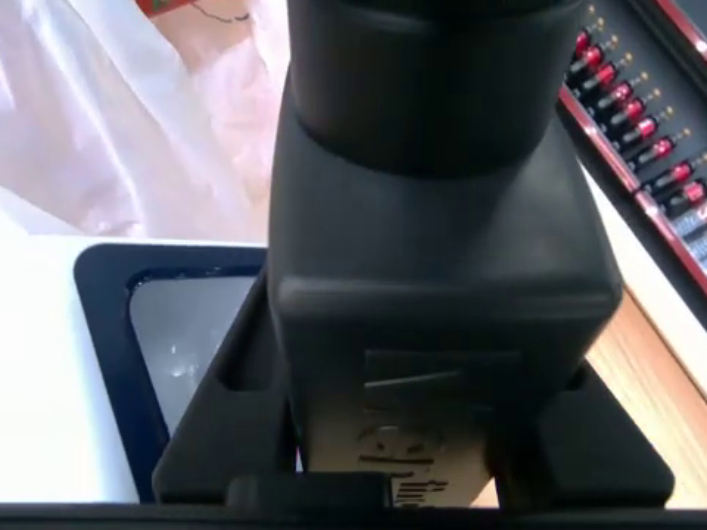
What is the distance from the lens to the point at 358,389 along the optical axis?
0.063 metres

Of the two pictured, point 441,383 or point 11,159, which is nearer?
point 441,383

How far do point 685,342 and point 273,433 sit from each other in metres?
0.268

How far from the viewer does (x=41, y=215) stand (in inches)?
5.66

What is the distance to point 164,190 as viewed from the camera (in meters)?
0.162

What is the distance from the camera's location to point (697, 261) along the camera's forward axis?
63.46 inches

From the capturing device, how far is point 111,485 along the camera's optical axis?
101 millimetres

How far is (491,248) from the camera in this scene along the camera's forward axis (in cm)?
5.4

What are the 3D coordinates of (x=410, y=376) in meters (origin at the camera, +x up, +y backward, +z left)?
(-0.014, -0.061, -0.007)

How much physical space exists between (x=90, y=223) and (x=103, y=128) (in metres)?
0.036

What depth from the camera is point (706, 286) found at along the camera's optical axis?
1.606m

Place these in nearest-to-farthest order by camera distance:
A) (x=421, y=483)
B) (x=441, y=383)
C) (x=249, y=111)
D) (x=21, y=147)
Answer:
(x=441, y=383), (x=421, y=483), (x=21, y=147), (x=249, y=111)

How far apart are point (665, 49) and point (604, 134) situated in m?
0.359

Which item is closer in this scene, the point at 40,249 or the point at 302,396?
the point at 302,396

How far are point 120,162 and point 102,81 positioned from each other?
0.026m

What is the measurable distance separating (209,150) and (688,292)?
1.888m

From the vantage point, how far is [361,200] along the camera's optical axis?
5.6 cm

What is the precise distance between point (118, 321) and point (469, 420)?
3.65 inches

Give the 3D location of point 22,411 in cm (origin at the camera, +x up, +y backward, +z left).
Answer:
(-3.3, -10.5, 7.3)

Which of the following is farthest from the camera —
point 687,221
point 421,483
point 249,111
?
point 687,221

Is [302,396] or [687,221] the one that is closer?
[302,396]

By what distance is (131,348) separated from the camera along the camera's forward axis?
0.399 ft

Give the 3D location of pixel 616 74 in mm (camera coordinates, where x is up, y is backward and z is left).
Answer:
(675, -1696, -929)
